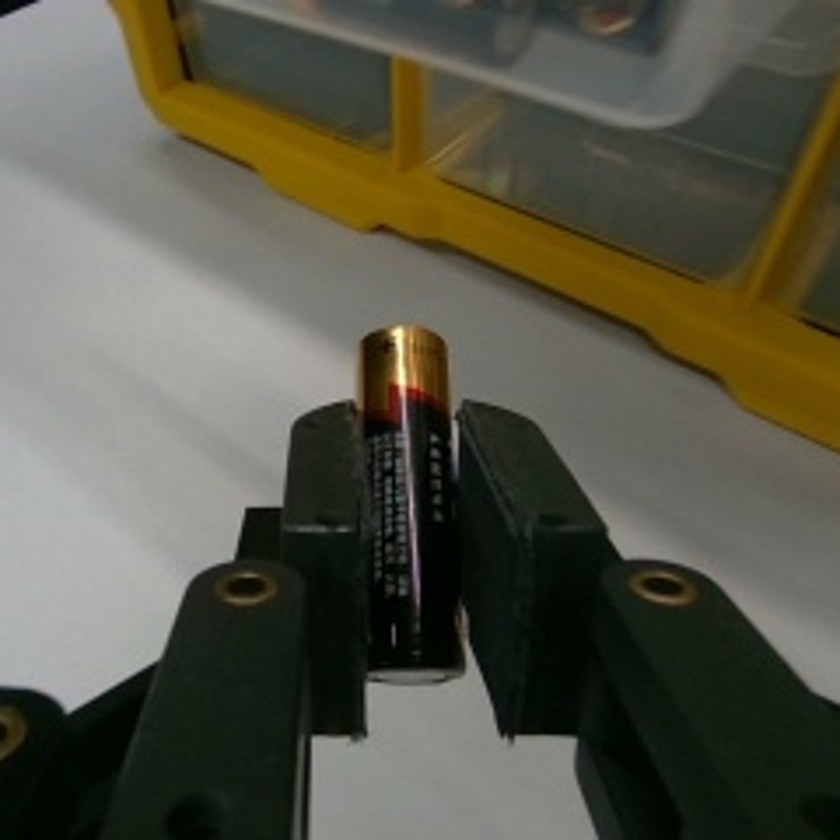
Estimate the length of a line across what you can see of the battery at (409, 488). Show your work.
Real span ≈ 4.2 cm
Endpoints: (403, 326), (417, 680)
Span in pixels = √((417 - 403)² + (680 - 326)²) = 354 px
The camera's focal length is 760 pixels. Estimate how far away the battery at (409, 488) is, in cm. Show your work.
Depth = focal length · real span / span in pixels = 760 · 4.2 / 354 = 9.0 cm
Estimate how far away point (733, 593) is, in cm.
17.8
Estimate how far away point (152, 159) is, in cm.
33.4
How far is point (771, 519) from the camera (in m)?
0.190
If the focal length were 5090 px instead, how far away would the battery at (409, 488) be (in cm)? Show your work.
Depth = focal length · real span / span in pixels = 5090 · 4.2 / 354 = 60.4 cm
